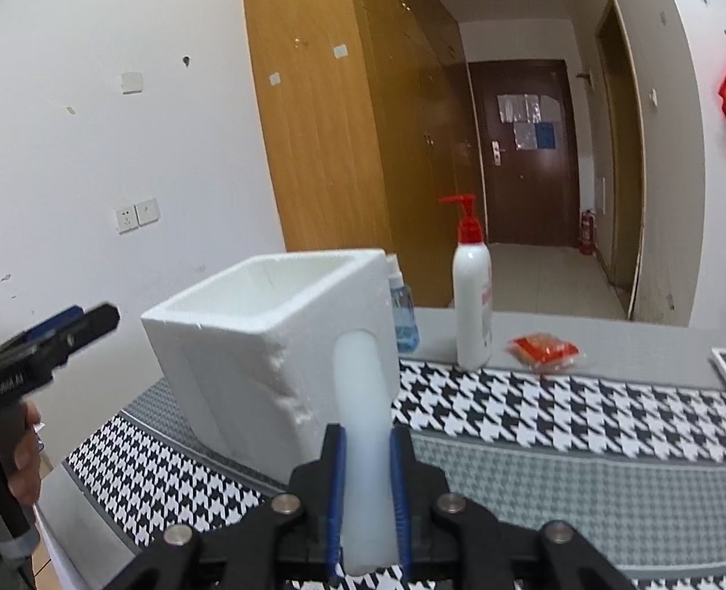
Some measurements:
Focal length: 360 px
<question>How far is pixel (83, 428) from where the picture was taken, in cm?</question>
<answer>I'd say 85.6 cm.</answer>
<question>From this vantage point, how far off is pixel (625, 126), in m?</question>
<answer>Pixel (625, 126) sits about 1.806 m away.</answer>
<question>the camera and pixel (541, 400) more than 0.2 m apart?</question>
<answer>Yep.</answer>
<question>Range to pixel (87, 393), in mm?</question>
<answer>Around 888 mm.</answer>
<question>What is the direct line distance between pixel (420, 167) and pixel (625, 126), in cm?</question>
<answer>Straight line: 162.7 cm.</answer>
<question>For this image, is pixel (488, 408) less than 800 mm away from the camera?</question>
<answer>Yep.</answer>
